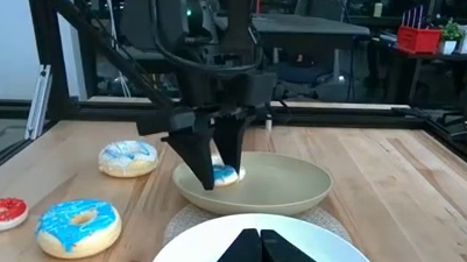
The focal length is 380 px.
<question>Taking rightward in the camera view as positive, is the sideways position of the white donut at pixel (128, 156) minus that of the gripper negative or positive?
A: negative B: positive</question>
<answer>A</answer>
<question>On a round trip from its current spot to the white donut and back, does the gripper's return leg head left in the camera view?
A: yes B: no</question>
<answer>B</answer>
